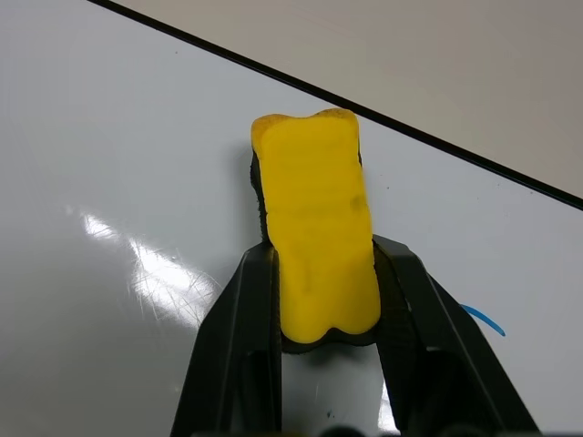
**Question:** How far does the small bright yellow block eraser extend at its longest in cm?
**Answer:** 5.9

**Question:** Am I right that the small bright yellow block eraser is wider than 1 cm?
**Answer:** yes

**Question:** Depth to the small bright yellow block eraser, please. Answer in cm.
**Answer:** 9.5

